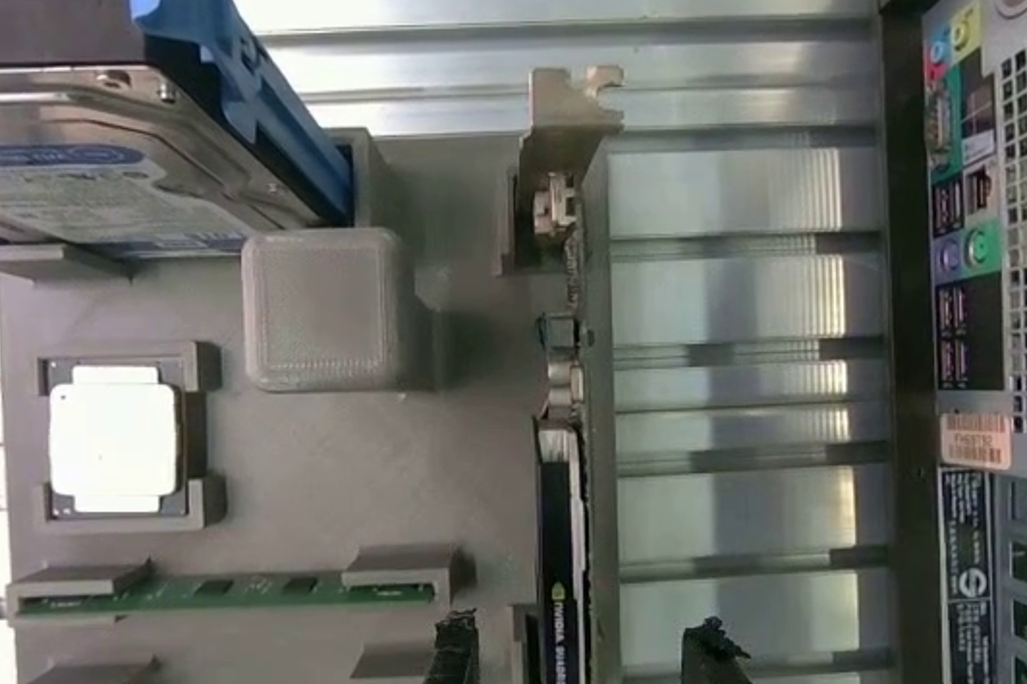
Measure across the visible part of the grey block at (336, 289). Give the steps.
Physical size ≈ 2.8 cm
Edge pixels: (335, 228), (340, 390)
Size in the image = √((340 - 335)² + (390 - 228)²) = 162 px
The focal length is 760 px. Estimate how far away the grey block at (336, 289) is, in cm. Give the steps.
Distance = focal length × physical size / size in the image = 760 × 2.8 / 162 = 13.1 cm
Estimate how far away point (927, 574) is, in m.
0.27
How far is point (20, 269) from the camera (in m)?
0.25
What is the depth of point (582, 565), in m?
0.20
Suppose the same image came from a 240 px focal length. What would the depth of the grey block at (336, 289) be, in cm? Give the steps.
Distance = focal length × physical size / size in the image = 240 × 2.8 / 162 = 4.1 cm
